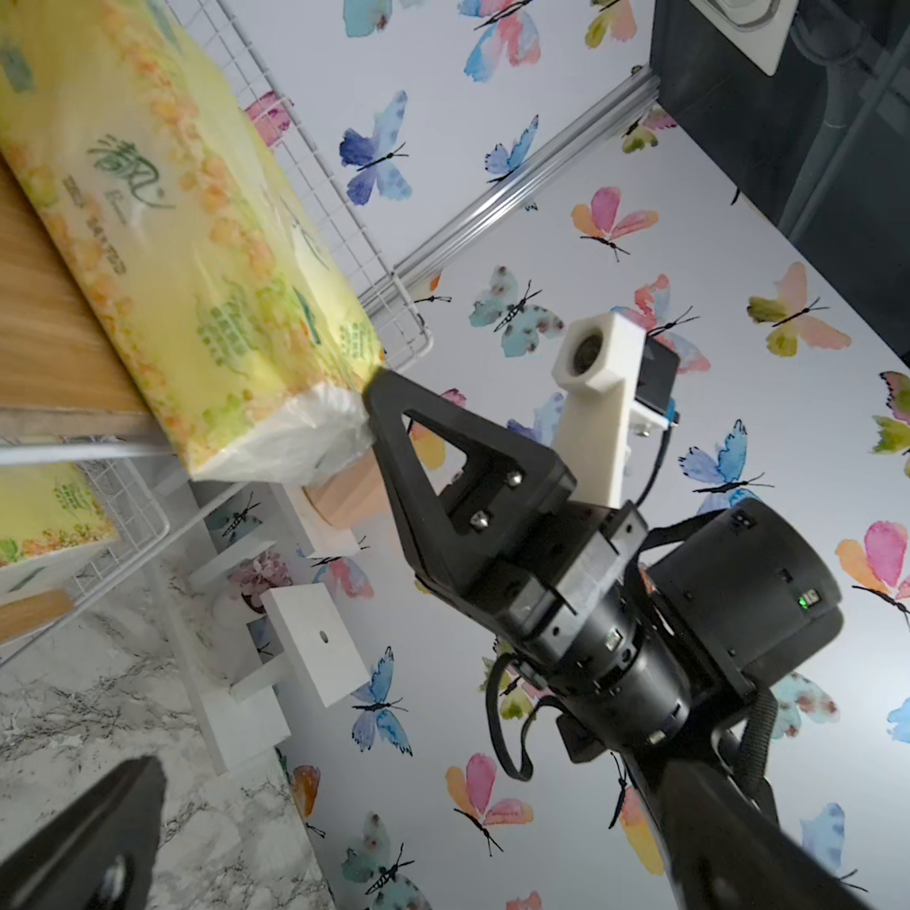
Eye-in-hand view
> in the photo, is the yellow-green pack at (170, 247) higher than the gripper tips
Yes
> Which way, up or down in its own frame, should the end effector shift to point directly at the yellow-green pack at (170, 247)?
Up
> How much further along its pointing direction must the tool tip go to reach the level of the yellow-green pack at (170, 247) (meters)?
Roughly 0.076 m
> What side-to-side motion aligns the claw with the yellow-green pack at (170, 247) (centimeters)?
Left 5.8 cm
